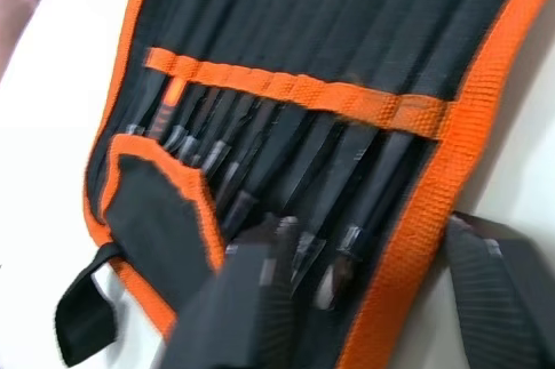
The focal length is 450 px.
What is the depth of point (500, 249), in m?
0.072
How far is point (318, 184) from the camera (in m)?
0.121
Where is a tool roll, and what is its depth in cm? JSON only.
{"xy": [311, 77], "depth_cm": 13.3}
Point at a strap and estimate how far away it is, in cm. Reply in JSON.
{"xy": [86, 325], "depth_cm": 17.2}
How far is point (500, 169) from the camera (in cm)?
9.6
